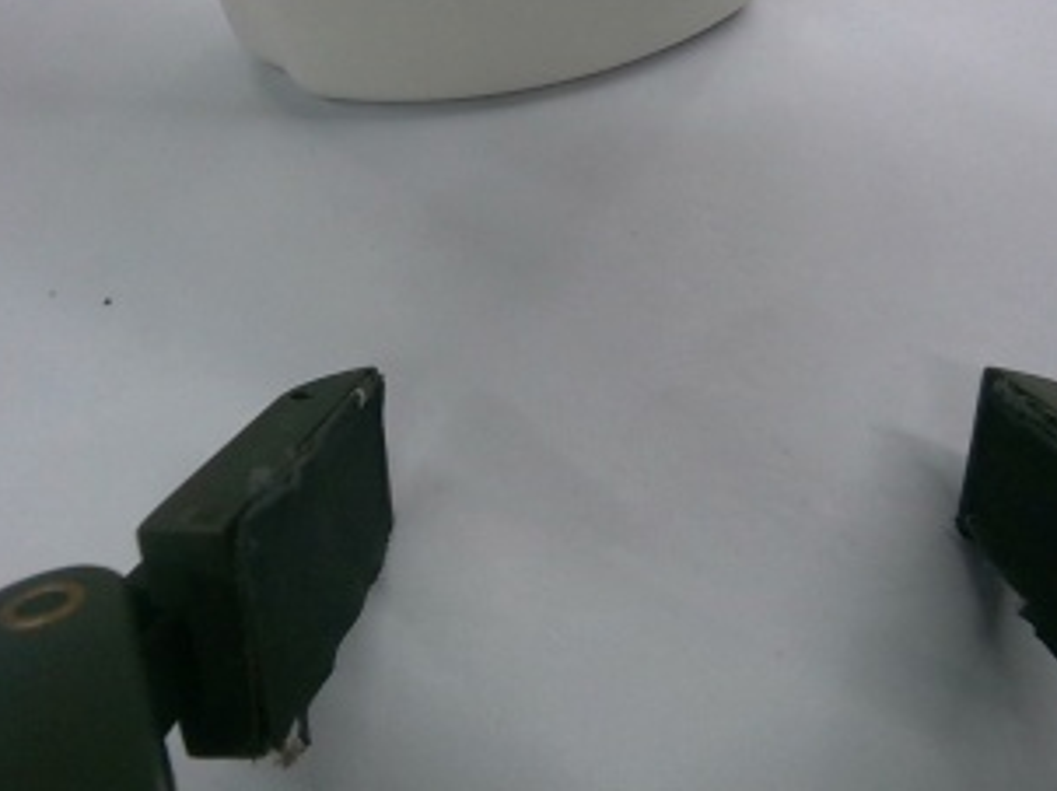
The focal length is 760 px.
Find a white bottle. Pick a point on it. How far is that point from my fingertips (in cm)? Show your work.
Where the fingertips would meet: pixel (670, 428), depth ≈ 11.2 cm
White bottle: pixel (386, 26), depth ≈ 12.2 cm
Forward = object depth − fingertip depth = 12.2 − 11.2 = 1.0 cm
Right of the fingertips ≈ -4.5 cm
Down from the fingertips ≈ -6.4 cm
Total distance = √(forward² + right² + down²) = √(1.0² + (-4.5)² + (-6.4)²) = 7.9 cm
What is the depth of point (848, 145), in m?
0.133
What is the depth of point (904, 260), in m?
0.122
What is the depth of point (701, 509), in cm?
10.5
